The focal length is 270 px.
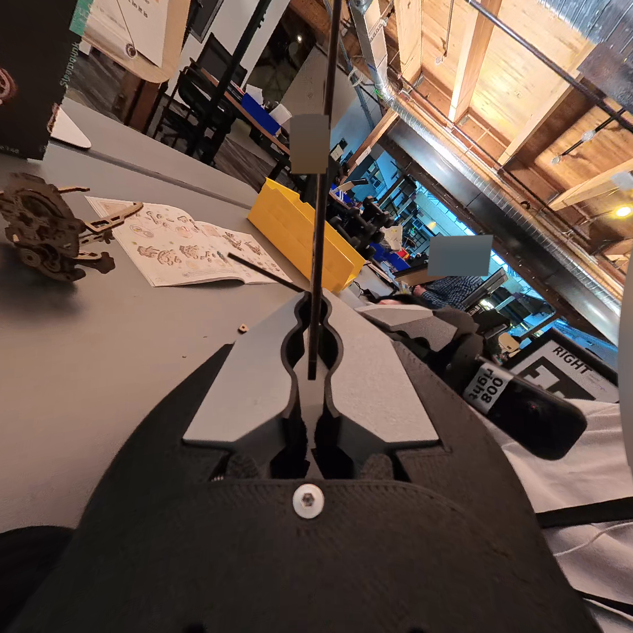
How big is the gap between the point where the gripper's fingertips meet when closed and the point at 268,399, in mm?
88

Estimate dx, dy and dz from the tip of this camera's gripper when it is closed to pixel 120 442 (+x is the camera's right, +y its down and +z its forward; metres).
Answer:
(-0.122, 0.093, 0.013)

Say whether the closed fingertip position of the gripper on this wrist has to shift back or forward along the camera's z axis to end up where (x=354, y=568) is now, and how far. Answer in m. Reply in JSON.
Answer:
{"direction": "back", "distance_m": 0.110}

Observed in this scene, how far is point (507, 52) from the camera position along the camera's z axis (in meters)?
3.430

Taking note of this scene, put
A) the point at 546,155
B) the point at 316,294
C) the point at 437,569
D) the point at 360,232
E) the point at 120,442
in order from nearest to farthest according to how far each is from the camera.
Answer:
the point at 437,569, the point at 316,294, the point at 120,442, the point at 360,232, the point at 546,155

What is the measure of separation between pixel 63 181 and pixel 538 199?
6.422 meters

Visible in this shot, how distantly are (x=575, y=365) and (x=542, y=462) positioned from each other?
490mm

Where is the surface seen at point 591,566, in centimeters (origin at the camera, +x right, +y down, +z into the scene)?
(21.4, 19.4, 20.7)

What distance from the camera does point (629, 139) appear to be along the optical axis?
10.251ft

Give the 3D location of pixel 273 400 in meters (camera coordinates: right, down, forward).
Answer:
(-0.012, 0.024, 0.074)

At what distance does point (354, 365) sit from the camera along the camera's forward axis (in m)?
0.086

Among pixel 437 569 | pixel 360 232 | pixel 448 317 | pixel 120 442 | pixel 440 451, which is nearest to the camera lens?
pixel 437 569

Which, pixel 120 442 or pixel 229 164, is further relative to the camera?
pixel 229 164

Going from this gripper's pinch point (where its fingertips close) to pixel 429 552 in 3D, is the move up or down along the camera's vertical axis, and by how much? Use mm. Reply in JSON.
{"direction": "down", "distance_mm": 53}

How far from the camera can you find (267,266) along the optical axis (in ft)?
1.695

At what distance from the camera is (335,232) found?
2.503 ft

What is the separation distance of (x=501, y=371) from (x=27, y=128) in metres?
0.498

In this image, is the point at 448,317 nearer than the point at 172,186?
Yes

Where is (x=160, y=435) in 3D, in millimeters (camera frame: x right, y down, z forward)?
(-39, 29, 66)

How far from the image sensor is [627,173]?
292.6cm

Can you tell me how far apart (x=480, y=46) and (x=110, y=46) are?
510.1 centimetres

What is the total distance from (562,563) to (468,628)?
0.984 ft

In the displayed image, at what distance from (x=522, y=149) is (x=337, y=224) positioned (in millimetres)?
5453

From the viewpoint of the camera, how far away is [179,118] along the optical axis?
6.844 feet

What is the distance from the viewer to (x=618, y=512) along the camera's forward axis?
215mm

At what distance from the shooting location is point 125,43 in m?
0.300

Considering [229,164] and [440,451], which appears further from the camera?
[229,164]
